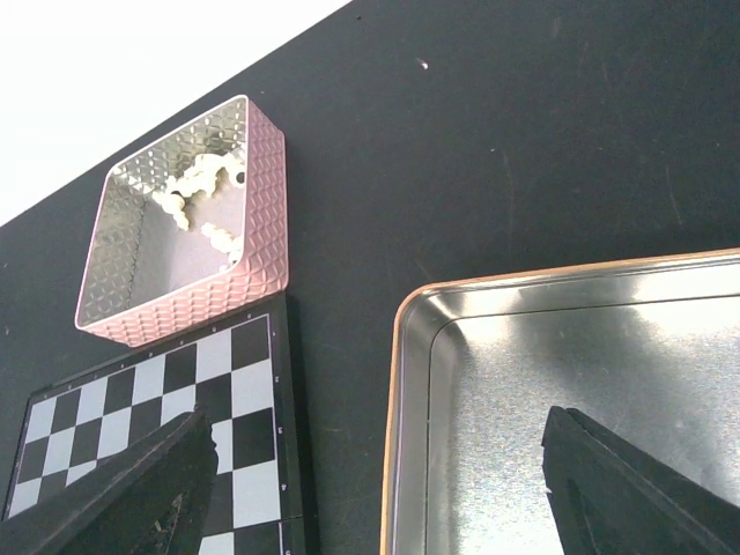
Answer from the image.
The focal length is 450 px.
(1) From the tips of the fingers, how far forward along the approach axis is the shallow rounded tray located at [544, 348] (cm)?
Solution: 12.5 cm ahead.
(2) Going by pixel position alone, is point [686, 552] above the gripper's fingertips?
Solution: No.
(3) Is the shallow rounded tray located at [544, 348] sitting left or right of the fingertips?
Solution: Looks like right.
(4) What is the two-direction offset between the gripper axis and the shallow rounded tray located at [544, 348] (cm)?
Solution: You'd move 8.7 cm right and 6.3 cm down.
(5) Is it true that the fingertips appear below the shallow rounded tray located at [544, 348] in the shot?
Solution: Yes.
